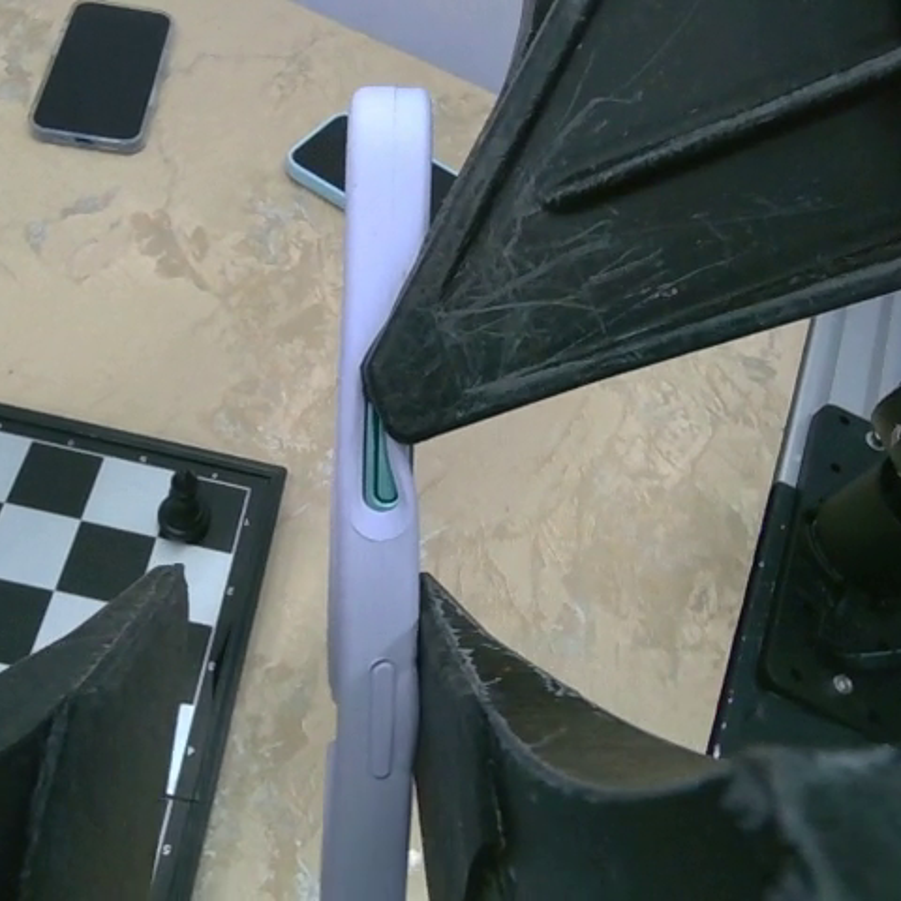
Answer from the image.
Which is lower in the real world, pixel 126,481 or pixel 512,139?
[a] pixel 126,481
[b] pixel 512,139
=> a
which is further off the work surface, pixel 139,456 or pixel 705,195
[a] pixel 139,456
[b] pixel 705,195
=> b
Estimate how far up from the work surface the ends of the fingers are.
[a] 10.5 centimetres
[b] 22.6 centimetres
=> b
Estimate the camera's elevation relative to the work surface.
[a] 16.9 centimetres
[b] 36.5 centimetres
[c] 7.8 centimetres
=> b
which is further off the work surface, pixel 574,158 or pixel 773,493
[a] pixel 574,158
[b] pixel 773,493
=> a
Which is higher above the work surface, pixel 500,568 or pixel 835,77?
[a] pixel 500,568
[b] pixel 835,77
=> b
